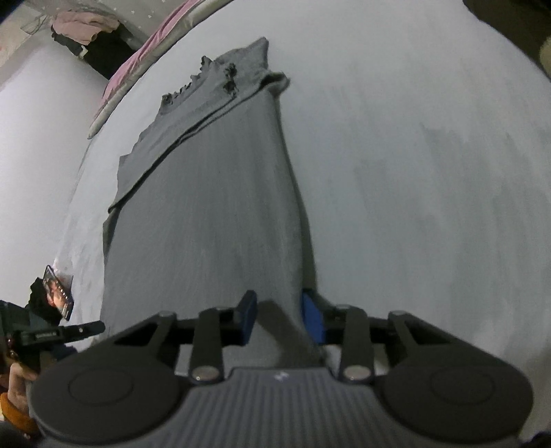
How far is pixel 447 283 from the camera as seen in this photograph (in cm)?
11.2

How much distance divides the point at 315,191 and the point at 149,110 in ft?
1.893

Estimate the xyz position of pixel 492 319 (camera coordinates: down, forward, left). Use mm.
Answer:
(42, 92, -108)

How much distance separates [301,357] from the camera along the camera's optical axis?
13.3 cm

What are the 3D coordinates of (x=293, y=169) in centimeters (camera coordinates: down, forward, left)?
(-5.2, 19.4, -1.0)

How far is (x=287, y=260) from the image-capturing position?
16.8 centimetres

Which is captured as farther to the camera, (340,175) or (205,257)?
(205,257)

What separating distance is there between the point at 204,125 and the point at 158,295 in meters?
0.211

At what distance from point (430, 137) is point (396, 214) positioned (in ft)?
0.198

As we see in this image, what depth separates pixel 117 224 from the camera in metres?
0.375

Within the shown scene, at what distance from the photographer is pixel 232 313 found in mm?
99

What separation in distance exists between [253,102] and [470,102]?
20.8cm

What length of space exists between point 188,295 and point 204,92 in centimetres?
30.2

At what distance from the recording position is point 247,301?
0.123 meters

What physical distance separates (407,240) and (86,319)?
1.819ft

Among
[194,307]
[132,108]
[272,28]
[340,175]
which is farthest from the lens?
[132,108]

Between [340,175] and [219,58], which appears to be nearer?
[340,175]

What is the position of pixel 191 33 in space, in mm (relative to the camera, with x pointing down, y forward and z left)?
(-758, 685, 336)

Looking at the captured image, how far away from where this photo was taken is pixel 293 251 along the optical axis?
0.550ft

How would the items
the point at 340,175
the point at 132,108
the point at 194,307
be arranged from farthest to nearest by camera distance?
the point at 132,108 > the point at 194,307 > the point at 340,175

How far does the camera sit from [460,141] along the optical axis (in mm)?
125

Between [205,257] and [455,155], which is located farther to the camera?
[205,257]

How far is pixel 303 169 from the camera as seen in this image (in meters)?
0.188
